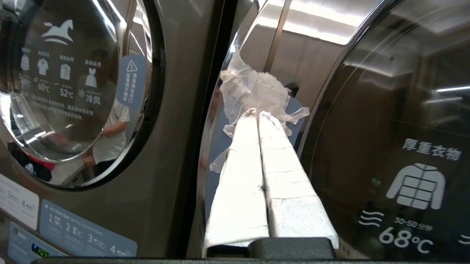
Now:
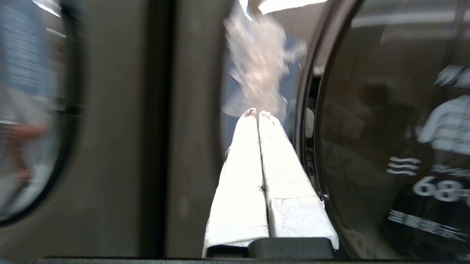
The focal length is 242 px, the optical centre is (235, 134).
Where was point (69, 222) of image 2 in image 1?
[135, 188]
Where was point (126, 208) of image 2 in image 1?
[174, 183]
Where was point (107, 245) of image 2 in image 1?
[158, 207]
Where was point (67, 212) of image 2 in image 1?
[135, 182]
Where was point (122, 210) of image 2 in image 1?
[172, 184]
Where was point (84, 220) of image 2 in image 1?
[146, 188]
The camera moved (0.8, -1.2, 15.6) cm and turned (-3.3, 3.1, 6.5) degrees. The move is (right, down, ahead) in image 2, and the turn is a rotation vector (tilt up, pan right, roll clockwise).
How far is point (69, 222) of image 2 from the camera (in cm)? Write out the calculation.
Match in image 1: (135, 188)
Lens distortion: small
Without the rotation = (135, 188) rotated by (3.3, -3.1, -6.5) degrees = (127, 186)
Disparity in x = 127 − 69 = 58 px
Pixels from centre = 127 − 235 = -108 px
Depth = (focal length × move right − pixels from centre × move ahead) / disparity = (242 × 0.8 − (-108) × 15.6) / 58 = (193.6 − (-1684.8)) / 58 = 1878.4 / 58 = 32.4 cm
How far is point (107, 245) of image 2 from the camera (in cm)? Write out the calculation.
Match in image 1: (158, 207)
Lens distortion: small
Without the rotation = (158, 207) rotated by (3.3, -3.1, -6.5) degrees = (153, 202)
Disparity in x = 153 − 107 = 46 px
Pixels from centre = 153 − 235 = -82 px
Depth = (focal length × move right − pixels from centre × move ahead) / disparity = (242 × 0.8 − (-82) × 15.6) / 46 = (193.6 − (-1279.2)) / 46 = 1472.8 / 46 = 32.0 cm
